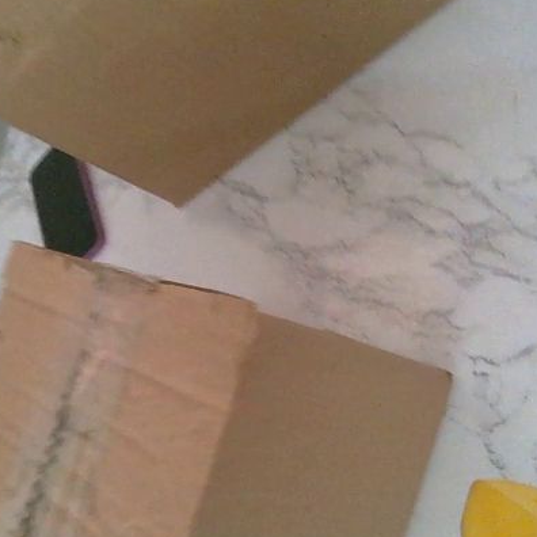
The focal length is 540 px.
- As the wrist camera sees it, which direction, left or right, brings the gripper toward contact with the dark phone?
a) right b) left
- b
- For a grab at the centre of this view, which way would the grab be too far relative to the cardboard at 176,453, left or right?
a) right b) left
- a
